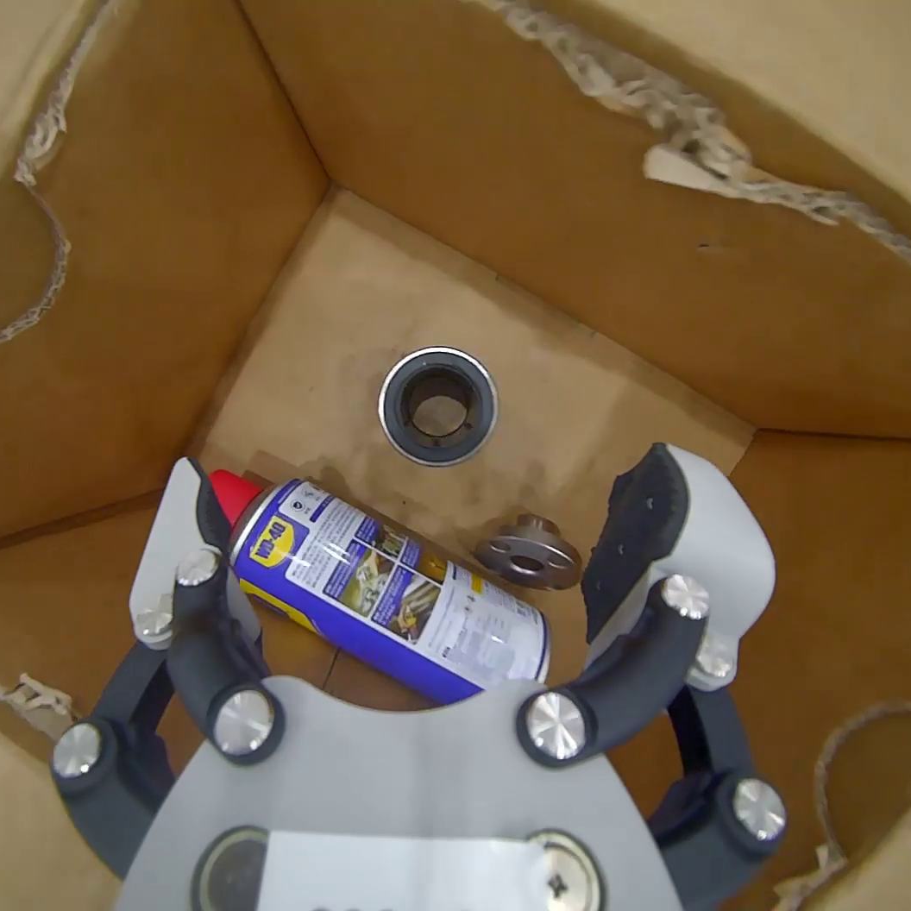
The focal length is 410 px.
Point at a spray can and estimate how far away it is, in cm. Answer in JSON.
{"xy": [388, 599], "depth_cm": 19.0}
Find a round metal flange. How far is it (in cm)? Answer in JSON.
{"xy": [526, 551], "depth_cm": 21.2}
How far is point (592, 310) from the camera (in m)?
0.210
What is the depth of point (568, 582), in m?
0.216
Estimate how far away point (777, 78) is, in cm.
7.1
